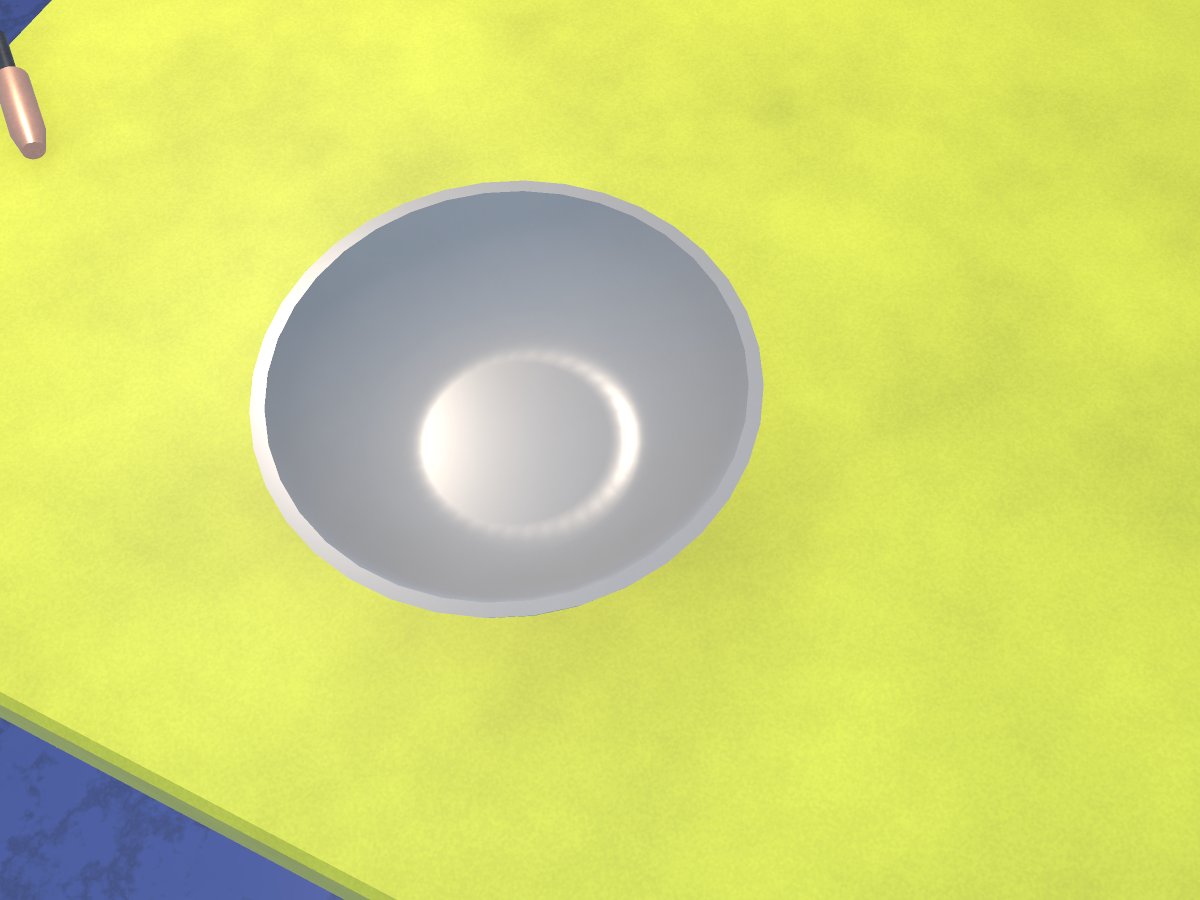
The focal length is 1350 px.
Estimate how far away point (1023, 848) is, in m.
0.252
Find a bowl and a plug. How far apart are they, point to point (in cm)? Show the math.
Bowl: pixel (506, 399), depth ≈ 29.9 cm
Plug: pixel (20, 105), depth ≈ 34.0 cm
Gap across the image ≈ 14.7 cm
Depth gap = 34.0 − 29.9 = 4.1 cm
Straight-line distance = √(gap across the image² + depth gap²) = √(14.7² + 4.1²) = 15.3 cm
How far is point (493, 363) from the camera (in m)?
0.304
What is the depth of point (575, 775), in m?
0.261
